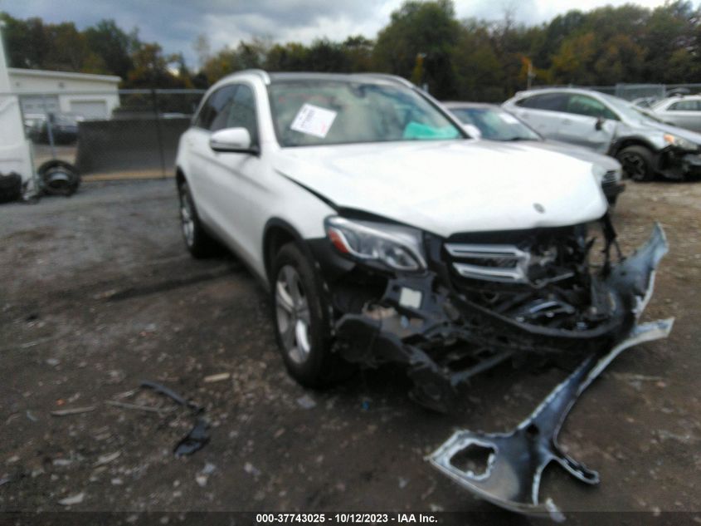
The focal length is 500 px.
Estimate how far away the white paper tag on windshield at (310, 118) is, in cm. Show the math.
Endpoints: (295, 115), (331, 126)
Real size ≈ 26.1 cm
Size in pixels = √((331 - 295)² + (126 - 115)²) = 38 px
Distance from the camera = focal length × real size / size in pixels = 500 × 26.1 / 38 = 343.4 cm
